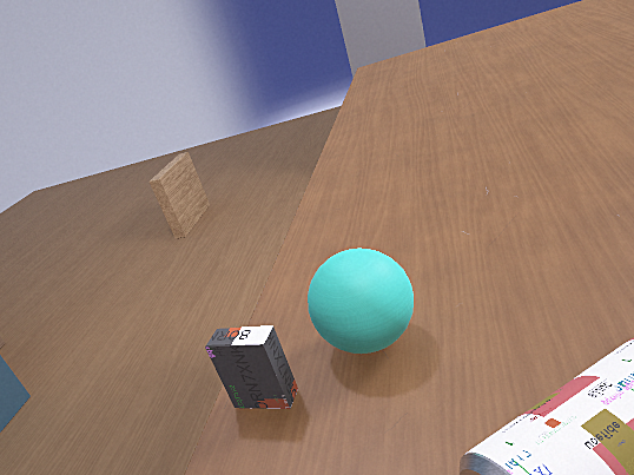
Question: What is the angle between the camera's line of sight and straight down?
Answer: 65 deg

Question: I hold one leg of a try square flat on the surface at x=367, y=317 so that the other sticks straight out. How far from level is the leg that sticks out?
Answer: 14 deg

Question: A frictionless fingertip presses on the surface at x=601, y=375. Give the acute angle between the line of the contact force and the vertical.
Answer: 23 deg

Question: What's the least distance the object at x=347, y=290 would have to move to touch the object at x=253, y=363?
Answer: 27 millimeters

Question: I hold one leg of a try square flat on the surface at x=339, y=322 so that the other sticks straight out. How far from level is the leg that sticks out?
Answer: 13 deg

